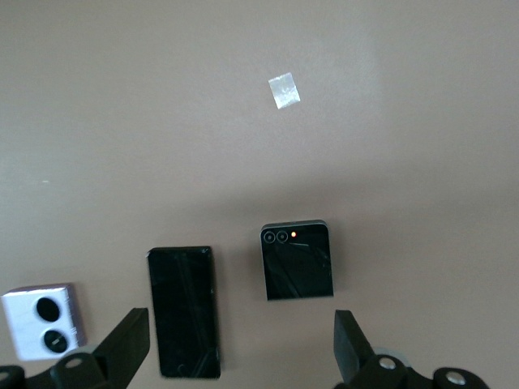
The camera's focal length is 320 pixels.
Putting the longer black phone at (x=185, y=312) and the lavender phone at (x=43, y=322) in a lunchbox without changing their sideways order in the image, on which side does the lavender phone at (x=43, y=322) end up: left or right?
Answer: left
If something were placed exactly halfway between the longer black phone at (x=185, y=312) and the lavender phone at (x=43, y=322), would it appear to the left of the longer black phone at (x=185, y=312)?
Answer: yes
